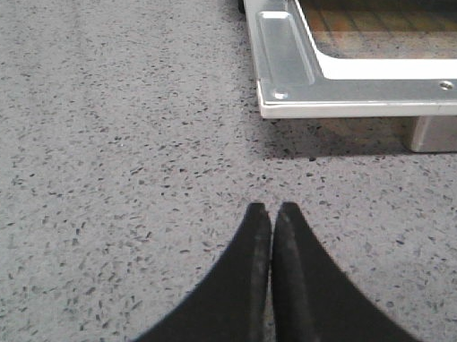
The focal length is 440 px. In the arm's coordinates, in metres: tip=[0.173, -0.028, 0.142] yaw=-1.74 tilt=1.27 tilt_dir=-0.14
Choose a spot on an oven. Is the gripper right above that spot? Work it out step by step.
Oven: pixel (408, 51)
Where the gripper would land: (276, 316)
Error right in the picture: about 0.089 m
Error up in the picture: about 0.189 m
Picture right, in the arm's axes = (cos(yaw), sin(yaw)) = (cos(-1.74), sin(-1.74)) = (-0.168, -0.986)
Picture up, in the arm's axes = (-sin(yaw), cos(yaw)) = (0.986, -0.168)
Move = error right * picture right + error up * picture up = 0.089 * (-0.168, -0.986) + 0.189 * (0.986, -0.168) = (0.171, -0.120) m
Target = tip + move = (0.173, -0.028) + (0.171, -0.120) = (0.344, -0.148) m
Length of the move = sqrt(0.171^2 + (-0.120)^2) = 0.209 m
Lined up (within 0.02 m)? 0.209 >= 0.02, so no
